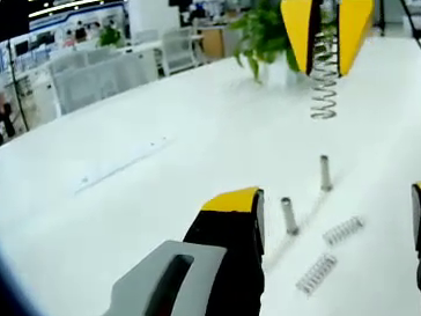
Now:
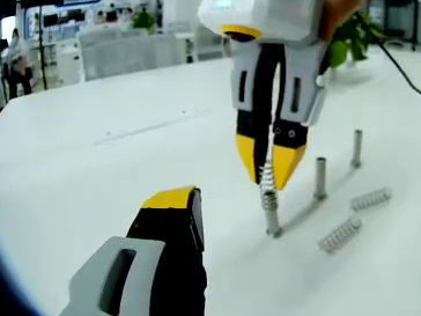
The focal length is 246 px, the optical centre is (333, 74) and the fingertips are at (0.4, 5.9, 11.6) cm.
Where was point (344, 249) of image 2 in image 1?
[321, 287]
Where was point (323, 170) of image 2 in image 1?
[290, 210]
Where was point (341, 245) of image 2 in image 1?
[319, 283]
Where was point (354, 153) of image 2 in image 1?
[323, 178]
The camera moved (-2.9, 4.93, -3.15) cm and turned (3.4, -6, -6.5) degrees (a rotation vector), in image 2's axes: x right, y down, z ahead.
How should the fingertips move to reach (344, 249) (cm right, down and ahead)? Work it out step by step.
In image 1: (321, 287)
Lens distortion: too large to triangulate
Estimated depth ≈ 19.8 cm
Right of the camera ≈ 1.0 cm
Down from the camera ≈ 17.3 cm
From the fingertips = (right, down, depth) - fingertips = (1.0, 17.3, 19.8) - (0.4, 5.9, 11.6) = (0.6, 11.4, 8.2) cm
Is that point where the fingertips would close? no
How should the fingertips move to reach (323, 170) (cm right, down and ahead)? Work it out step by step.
In image 1: (290, 210)
Lens distortion: too large to triangulate
Estimated depth ≈ 26.6 cm
Right of the camera ≈ -1.2 cm
Down from the camera ≈ 11.0 cm
From the fingertips = (right, down, depth) - fingertips = (-1.2, 11.0, 26.6) - (0.4, 5.9, 11.6) = (-1.6, 5.1, 15.0) cm
Is that point where the fingertips would close? no
